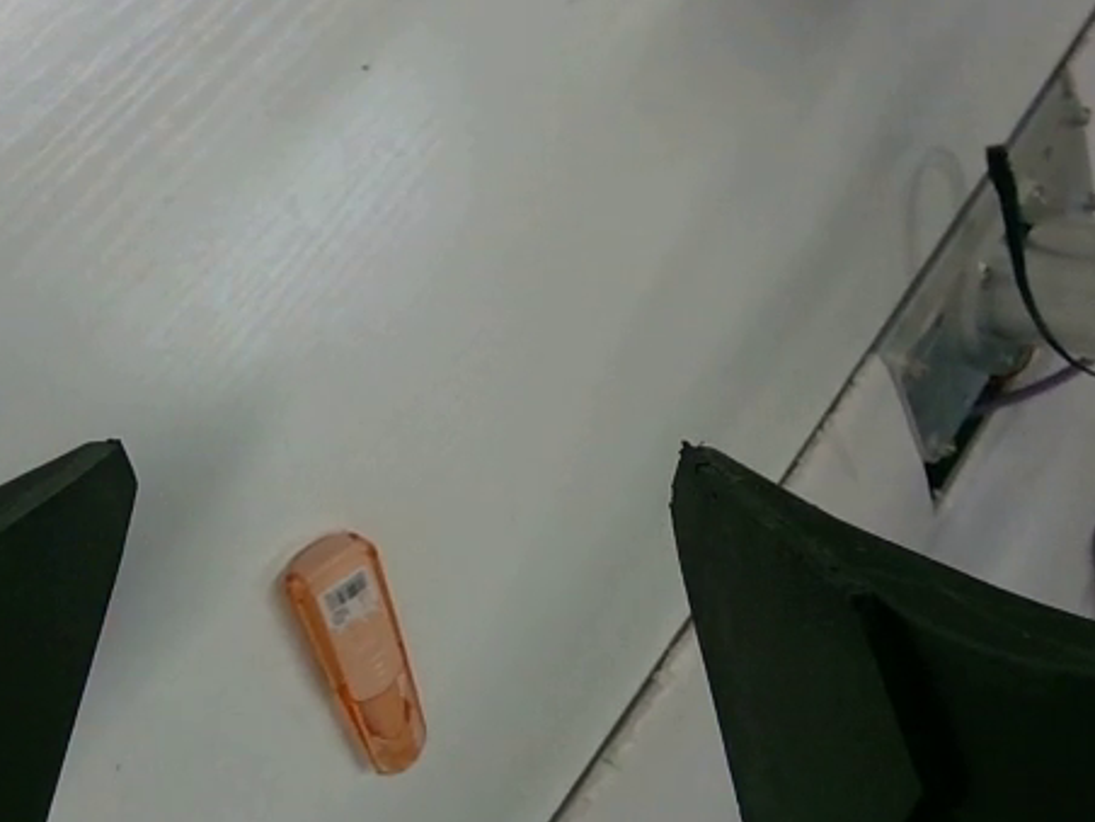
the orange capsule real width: 1 inch
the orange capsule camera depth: 11 inches
